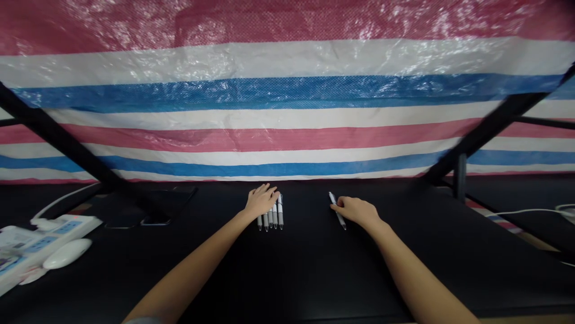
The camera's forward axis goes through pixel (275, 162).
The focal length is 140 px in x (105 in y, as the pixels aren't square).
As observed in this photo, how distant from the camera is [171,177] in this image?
0.484 m

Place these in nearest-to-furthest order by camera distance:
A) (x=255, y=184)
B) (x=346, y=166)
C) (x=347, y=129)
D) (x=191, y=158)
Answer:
(x=347, y=129) → (x=191, y=158) → (x=346, y=166) → (x=255, y=184)

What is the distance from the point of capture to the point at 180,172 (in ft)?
1.467

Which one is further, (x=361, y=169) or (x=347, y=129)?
(x=361, y=169)

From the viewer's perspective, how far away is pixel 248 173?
435 millimetres

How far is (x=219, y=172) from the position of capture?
0.435m

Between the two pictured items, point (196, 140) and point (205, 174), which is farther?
point (205, 174)

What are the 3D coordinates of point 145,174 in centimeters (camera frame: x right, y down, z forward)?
(-45.3, 5.7, 49.2)

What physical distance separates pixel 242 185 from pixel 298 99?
0.408 metres

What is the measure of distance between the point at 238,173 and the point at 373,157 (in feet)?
1.330

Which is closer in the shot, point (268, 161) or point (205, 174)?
point (268, 161)

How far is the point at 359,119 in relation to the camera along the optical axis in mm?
314

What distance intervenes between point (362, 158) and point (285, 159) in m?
0.223

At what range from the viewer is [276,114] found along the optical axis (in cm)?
30.6

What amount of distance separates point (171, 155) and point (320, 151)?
399 millimetres

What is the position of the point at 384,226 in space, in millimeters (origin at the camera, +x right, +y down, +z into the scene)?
(221, 173, 289)

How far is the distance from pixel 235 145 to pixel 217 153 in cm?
6.0

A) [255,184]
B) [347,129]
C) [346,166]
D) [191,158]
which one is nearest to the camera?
[347,129]

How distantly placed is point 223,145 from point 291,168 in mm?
203

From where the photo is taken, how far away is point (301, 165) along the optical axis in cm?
41.3

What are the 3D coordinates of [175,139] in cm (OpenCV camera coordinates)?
(-24.4, -7.2, 34.3)

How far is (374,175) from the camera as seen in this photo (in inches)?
19.35

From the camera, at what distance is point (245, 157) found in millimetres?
383
